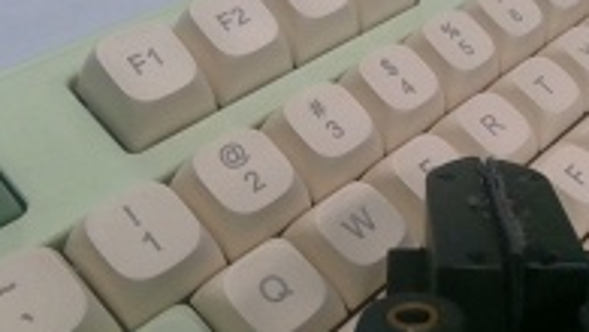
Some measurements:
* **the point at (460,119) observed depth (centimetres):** 12.7
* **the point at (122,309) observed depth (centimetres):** 9.9
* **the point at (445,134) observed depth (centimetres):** 12.5
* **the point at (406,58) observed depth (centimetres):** 13.1
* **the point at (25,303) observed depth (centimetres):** 9.4
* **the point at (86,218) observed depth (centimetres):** 10.3
